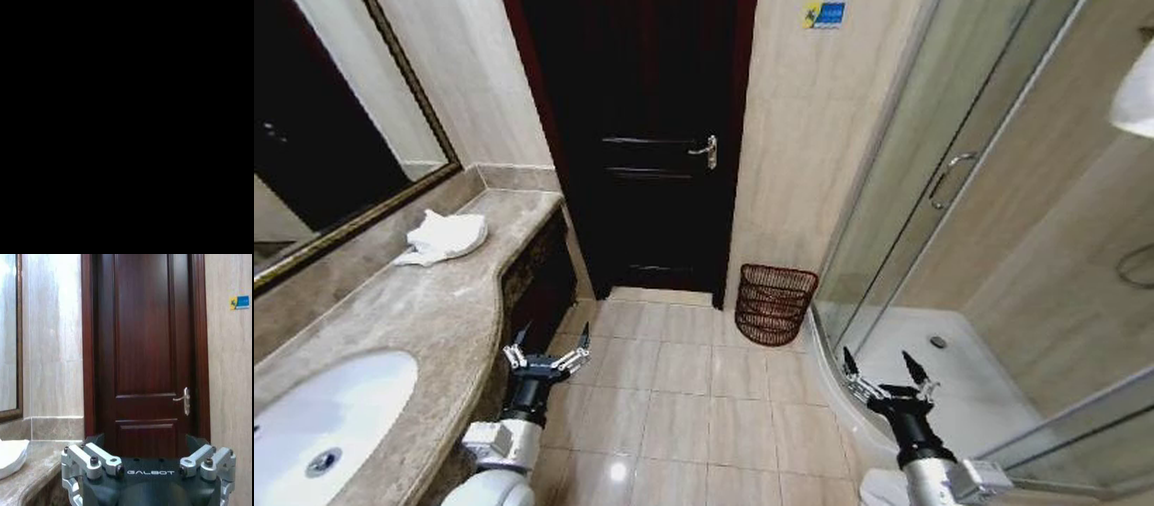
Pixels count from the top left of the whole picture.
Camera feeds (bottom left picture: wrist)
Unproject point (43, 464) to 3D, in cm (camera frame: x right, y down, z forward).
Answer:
(-38.6, 29.9, 82.9)

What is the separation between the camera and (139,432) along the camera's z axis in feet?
3.98

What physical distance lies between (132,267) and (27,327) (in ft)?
2.63

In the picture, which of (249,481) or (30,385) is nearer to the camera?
(249,481)

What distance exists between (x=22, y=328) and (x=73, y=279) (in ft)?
1.35

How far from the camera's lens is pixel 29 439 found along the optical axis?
1.15m

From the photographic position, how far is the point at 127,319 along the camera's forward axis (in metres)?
1.25

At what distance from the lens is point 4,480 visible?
2.289 ft

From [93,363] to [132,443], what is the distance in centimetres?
50.3

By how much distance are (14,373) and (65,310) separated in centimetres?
48.5

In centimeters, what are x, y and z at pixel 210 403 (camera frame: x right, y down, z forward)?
(54.4, 11.5, 106.8)

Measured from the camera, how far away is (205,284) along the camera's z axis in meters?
1.08

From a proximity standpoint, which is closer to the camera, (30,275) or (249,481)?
(249,481)

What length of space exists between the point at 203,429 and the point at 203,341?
424 mm

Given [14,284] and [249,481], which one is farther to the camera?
[14,284]

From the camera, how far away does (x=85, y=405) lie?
44.87 inches

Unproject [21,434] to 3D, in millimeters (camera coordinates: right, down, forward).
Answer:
(-642, 252, 1096)

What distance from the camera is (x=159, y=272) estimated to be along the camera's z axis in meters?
1.23

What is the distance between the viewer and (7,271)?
1.25m

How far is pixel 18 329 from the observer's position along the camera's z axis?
1100mm

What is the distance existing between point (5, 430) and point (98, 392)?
0.55m
